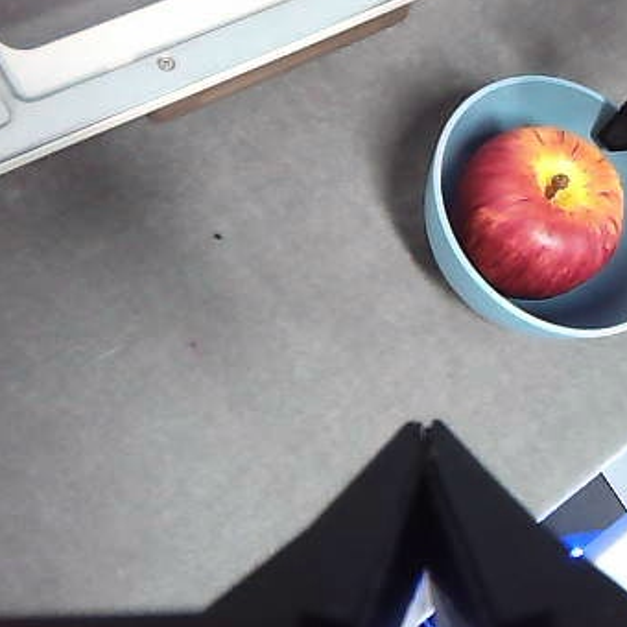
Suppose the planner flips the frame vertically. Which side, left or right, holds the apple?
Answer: right
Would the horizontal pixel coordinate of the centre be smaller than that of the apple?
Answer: yes
